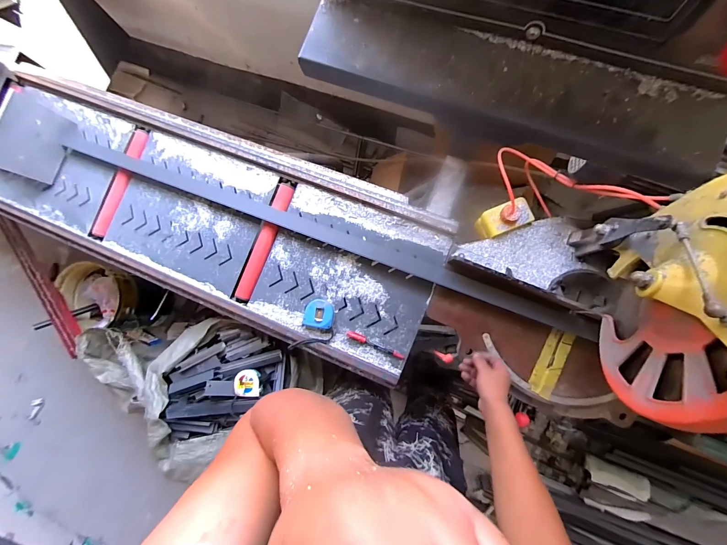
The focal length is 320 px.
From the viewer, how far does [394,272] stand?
29.91 inches

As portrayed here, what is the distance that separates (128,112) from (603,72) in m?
1.077

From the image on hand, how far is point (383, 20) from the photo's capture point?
11.43 inches

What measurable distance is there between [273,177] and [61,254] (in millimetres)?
1556

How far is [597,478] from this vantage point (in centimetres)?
125.4

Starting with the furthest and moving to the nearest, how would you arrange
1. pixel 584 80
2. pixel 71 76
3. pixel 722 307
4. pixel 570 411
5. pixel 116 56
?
pixel 116 56
pixel 71 76
pixel 570 411
pixel 722 307
pixel 584 80

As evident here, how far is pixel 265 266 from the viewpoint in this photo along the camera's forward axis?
800 mm

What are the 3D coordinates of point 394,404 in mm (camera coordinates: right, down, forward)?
(134, 564, 1380)

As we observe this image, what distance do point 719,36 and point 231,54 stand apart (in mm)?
1453

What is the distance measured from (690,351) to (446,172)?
22.48 inches

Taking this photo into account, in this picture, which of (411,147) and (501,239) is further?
(411,147)

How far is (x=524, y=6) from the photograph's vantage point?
239 millimetres

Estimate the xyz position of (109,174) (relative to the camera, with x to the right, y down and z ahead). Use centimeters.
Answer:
(-69.2, -26.6, 88.1)

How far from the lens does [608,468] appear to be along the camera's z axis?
1.244 metres

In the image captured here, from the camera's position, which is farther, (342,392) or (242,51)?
(242,51)

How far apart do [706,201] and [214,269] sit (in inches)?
36.05

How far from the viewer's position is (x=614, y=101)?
0.261m

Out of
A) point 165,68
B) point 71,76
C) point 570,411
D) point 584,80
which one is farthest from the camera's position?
point 165,68

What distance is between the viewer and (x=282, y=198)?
0.810m

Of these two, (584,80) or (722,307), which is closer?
(584,80)

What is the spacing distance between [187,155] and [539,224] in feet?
2.923

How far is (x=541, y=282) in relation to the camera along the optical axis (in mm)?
678

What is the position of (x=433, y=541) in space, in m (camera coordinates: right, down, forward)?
(0.024, 0.092, 0.110)
